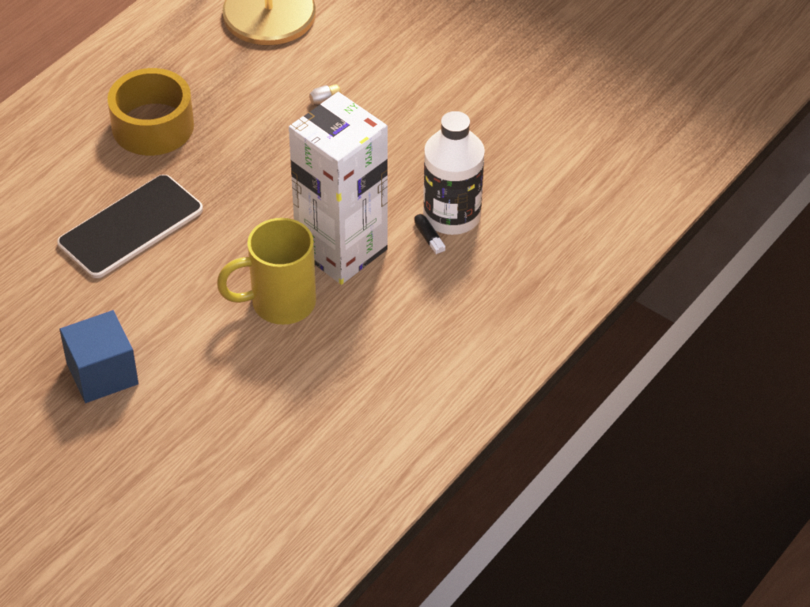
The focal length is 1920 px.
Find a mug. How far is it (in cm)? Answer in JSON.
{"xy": [277, 272], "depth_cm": 196.2}
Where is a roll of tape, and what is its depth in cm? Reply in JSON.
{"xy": [145, 93], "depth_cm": 222.6}
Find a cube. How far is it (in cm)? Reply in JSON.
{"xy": [99, 356], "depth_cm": 192.2}
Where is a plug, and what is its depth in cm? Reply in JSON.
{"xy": [429, 233], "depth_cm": 209.2}
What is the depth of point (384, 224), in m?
2.06
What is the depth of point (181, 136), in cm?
218.5
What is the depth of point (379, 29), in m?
2.33
